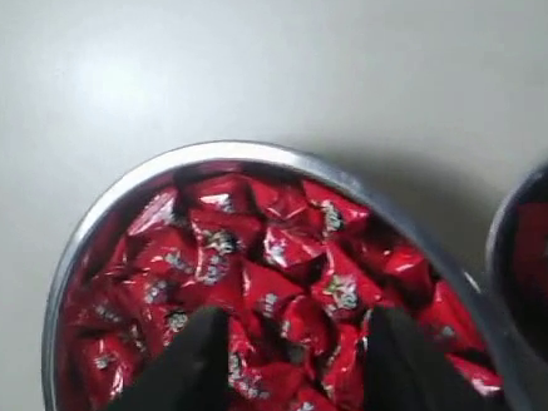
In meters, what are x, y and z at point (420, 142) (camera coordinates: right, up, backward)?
(0.058, 0.025, -0.242)

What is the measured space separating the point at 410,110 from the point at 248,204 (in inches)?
3.18

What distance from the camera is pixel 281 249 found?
0.261 meters

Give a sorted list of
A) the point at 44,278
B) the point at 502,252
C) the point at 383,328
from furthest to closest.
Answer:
the point at 44,278 → the point at 502,252 → the point at 383,328

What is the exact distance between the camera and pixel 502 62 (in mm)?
222

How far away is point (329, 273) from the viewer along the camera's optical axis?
0.803 feet

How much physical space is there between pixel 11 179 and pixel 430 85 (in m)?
0.256

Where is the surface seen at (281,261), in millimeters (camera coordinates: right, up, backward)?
(3, -24, -262)

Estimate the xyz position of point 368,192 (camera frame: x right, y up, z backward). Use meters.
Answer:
(0.033, 0.005, -0.217)

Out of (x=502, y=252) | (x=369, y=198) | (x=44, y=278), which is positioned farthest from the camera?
(x=44, y=278)

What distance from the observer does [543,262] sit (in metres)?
0.162

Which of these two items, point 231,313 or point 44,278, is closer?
point 231,313

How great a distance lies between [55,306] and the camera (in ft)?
1.004

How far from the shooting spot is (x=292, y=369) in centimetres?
25.7

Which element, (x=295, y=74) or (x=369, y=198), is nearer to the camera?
(x=369, y=198)

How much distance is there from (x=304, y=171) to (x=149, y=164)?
0.076 metres

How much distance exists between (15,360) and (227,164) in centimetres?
22.4

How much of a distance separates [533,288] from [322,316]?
11.2cm

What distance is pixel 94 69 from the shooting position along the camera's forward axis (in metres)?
0.328

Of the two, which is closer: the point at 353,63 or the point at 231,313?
the point at 353,63

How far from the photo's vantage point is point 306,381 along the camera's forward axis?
259mm

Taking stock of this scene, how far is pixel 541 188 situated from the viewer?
0.502 ft

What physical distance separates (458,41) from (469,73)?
0.013 meters
